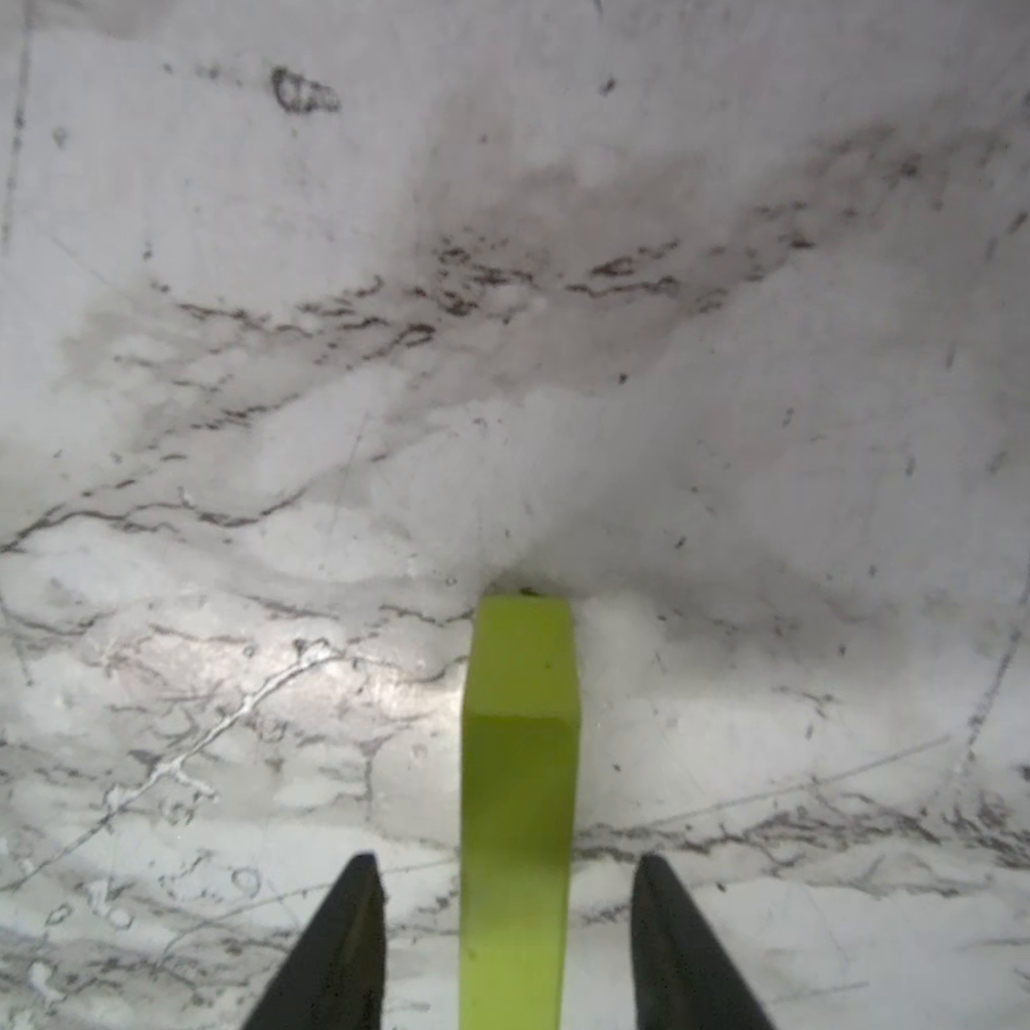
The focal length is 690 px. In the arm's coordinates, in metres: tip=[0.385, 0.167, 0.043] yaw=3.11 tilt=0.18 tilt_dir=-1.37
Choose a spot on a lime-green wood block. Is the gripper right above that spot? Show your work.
Lime-green wood block: pixel (517, 819)
Going straight down, the gripper lands at: (505, 897)
Offset right in the picture ~ 0.002 m
Offset up in the picture ~ 0.014 m
Picture right, in the arm's axes = (cos(yaw), sin(yaw)) = (cos(3.11), sin(3.11)) = (-1.000, 0.032)
Picture up, in the arm's axes = (-sin(yaw), cos(yaw)) = (-0.032, -1.000)
Move = offset right * picture right + offset up * picture up = 0.002 * (-1.000, 0.032) + 0.014 * (-0.032, -1.000) = (-0.002, -0.014) m
Goal = tip + move = (0.385, 0.167) + (-0.002, -0.014) = (0.383, 0.153) m
Distance to move = sqrt((-0.002)**2 + (-0.014)**2) = 0.014 m
Lined up (within 0.02 m)? 0.014 < 0.02, so yes
